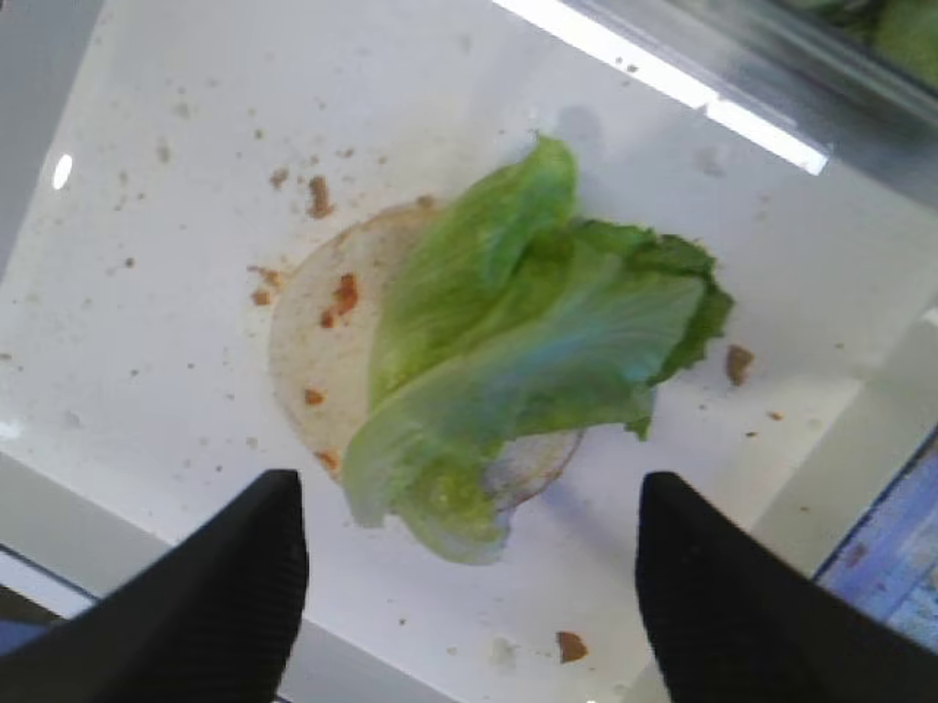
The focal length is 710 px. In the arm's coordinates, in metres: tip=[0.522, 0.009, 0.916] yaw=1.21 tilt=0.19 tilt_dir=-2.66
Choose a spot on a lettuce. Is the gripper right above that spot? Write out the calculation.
Lettuce: pixel (535, 321)
Where the gripper would land: (503, 408)
Gap right in the image ≈ 0.007 m
Gap up in the image ≈ 0.023 m
Image right, in the arm's axes = (cos(yaw), sin(yaw)) = (cos(1.21), sin(1.21)) = (0.353, 0.936)
Image up, in the arm's axes = (-sin(yaw), cos(yaw)) = (-0.936, 0.353)
Move = gap right * image right + gap up * image up = 0.007 * (0.353, 0.936) + 0.023 * (-0.936, 0.353) = (-0.019, 0.015) m
Target = tip + move = (0.522, 0.009) + (-0.019, 0.015) = (0.503, 0.024) m
Length of the move = sqrt((-0.019)^2 + 0.015^2) = 0.024 m
Lined up (within 0.02 m)? 0.024 >= 0.02, so no
